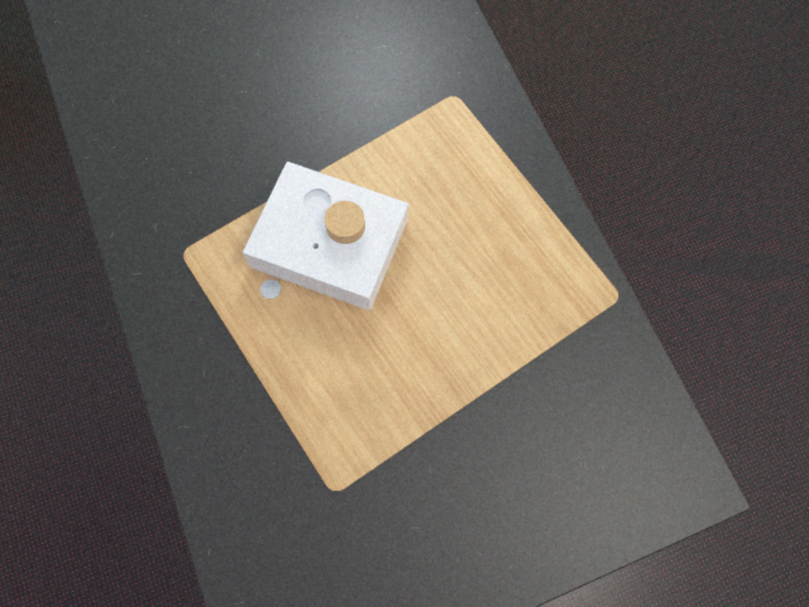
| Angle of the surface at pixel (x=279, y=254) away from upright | 90° |
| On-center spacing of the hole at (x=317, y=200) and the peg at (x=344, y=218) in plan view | 5 cm |
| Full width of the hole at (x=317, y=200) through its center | 3 cm |
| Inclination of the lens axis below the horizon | 71° |
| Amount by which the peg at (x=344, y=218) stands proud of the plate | 2 cm |
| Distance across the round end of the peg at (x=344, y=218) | 5 cm |
